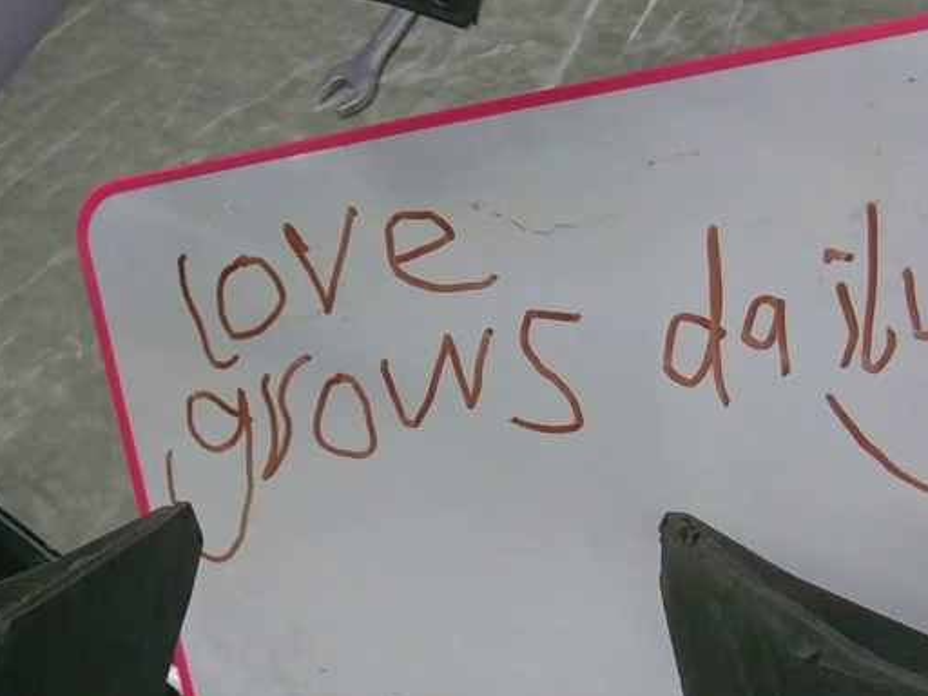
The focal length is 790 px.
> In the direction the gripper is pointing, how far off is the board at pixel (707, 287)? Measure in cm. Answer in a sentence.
The along-axis distance from the fingertips to the board at pixel (707, 287) works out to 16.7cm.
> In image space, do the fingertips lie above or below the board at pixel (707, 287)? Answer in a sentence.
In the photo, the fingertips are below the board at pixel (707, 287).
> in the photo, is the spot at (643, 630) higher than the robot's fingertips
No.
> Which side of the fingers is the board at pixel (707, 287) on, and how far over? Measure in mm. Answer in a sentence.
I need to move sideways to line up with the board at pixel (707, 287), and the move is 108mm right.
